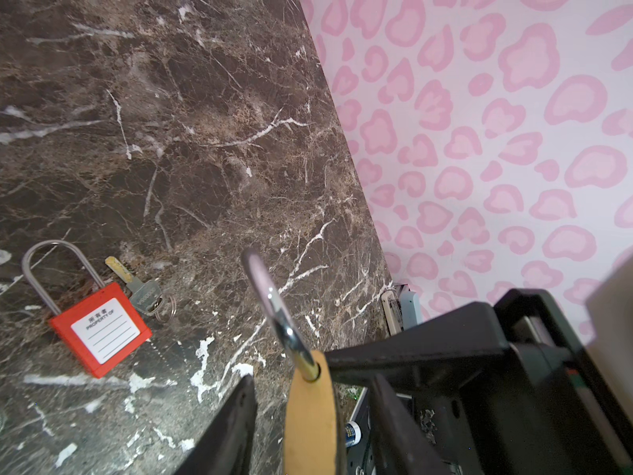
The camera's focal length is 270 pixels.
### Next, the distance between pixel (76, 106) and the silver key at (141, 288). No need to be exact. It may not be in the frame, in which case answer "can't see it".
14 cm.

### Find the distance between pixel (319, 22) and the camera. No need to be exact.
57 cm.

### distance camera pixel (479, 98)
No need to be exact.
49 cm.

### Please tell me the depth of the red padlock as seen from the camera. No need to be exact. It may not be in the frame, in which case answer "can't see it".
17 cm.

